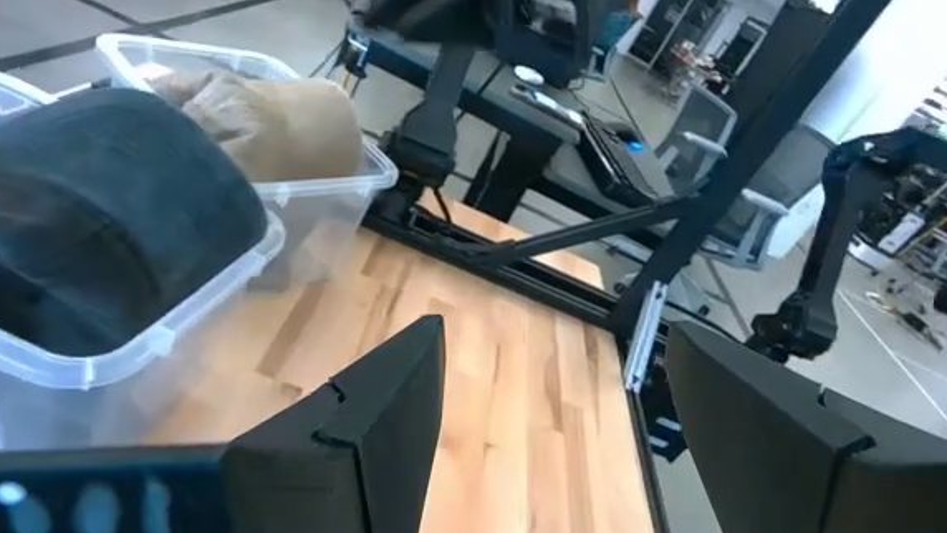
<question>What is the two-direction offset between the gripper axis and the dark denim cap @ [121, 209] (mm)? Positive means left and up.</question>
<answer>(244, -30)</answer>
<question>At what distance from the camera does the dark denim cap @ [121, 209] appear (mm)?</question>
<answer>315</answer>
